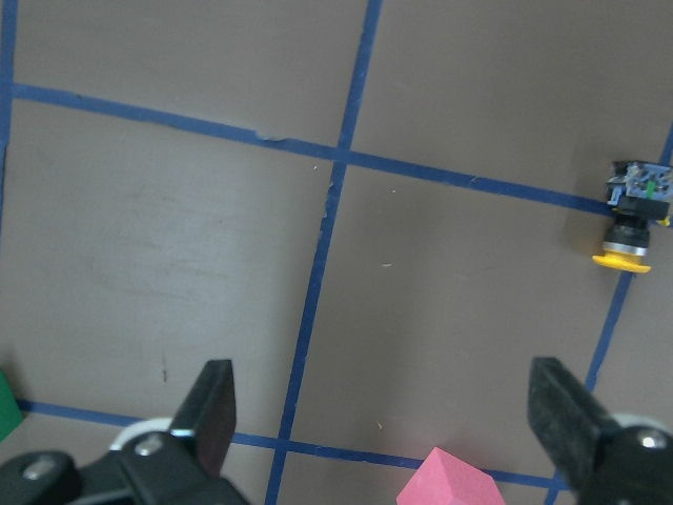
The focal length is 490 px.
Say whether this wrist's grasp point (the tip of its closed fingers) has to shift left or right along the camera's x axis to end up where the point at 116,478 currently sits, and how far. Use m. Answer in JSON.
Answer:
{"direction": "left", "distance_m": 0.055}

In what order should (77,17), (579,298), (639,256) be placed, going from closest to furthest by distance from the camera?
(77,17) → (639,256) → (579,298)

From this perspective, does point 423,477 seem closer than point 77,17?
No

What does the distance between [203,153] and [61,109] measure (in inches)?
4.01

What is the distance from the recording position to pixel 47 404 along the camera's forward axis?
39.1 centimetres

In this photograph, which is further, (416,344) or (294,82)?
(416,344)

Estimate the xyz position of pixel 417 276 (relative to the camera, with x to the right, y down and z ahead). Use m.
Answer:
(0.056, 0.020, 0.381)

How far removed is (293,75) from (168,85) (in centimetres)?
8.8

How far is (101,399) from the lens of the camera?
0.392 m

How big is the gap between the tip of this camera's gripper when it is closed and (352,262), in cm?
22.0

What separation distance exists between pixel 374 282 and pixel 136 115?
0.212m

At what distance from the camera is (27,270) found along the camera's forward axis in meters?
0.368

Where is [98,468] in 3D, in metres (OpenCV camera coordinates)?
(-0.051, 0.045, 0.101)

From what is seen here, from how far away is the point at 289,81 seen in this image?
1.139 feet

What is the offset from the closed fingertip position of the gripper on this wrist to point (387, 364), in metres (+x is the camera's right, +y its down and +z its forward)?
(0.023, 0.053, 0.236)

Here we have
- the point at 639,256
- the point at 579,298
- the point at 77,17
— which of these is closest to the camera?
the point at 77,17

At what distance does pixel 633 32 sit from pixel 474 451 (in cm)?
34.6

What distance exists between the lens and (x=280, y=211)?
0.366 metres

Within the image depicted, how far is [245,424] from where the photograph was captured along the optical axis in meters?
0.402

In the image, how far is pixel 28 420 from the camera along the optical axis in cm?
39.3

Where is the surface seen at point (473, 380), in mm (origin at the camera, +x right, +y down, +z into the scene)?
(105, 106, 401)

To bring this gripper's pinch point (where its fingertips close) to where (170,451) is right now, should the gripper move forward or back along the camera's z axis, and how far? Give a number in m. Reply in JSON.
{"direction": "back", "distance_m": 0.061}

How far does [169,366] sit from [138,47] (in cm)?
23.7

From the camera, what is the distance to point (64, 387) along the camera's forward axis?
1.276 feet

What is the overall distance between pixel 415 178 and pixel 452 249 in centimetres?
6.2

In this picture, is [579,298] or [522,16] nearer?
[522,16]

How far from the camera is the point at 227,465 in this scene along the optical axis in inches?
16.09
